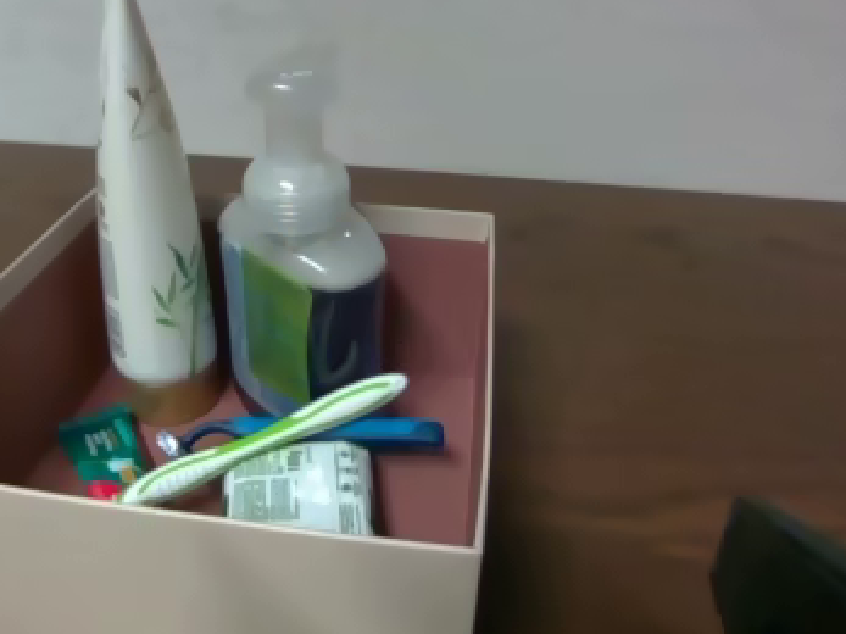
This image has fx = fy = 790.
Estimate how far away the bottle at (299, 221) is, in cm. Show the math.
True size ~ 12.7 cm
Opposite edges: (287, 70), (315, 398)
Size in pixels = sqrt((315 - 287)**2 + (398 - 70)**2) = 329 px
Depth = focal length * true size / size in pixels = 790 * 12.7 / 329 = 30.5 cm
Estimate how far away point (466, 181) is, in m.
0.60
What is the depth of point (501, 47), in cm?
55.4
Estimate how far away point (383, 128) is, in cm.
60.4
